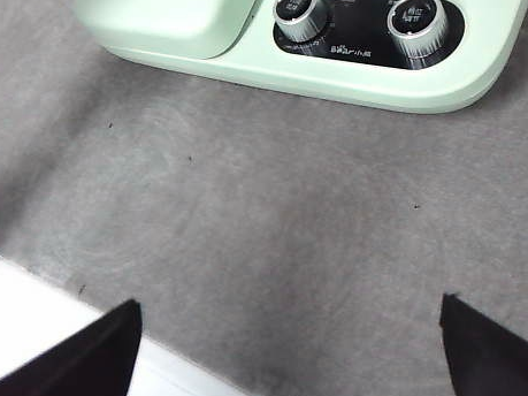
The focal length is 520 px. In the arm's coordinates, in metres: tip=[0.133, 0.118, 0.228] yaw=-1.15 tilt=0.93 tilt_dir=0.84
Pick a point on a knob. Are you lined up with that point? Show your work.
Knob: at (415, 18)
Spot straight below the gripper: (467, 392)
Gap right in the image: about 0.013 m (as if seen from straight overhead; perspective puts the point's pixel left of the landing spot)
Gap up in the image: about 0.199 m
Image right, in the arm's axes = (cos(yaw), sin(yaw)) = (cos(-1.15), sin(-1.15)) = (0.408, -0.913)
Image up, in the arm's axes = (-sin(yaw), cos(yaw)) = (0.913, 0.408)
Move = gap right * image right + gap up * image up = 0.013 * (0.408, -0.913) + 0.199 * (0.913, 0.408) = (0.187, 0.069) m
New position = tip + move = (0.133, 0.118) + (0.187, 0.069) = (0.320, 0.187) m
Distance to move = sqrt(0.187^2 + 0.069^2) = 0.199 m
Lined up (within 0.02 m)? 0.199 >= 0.02, so no
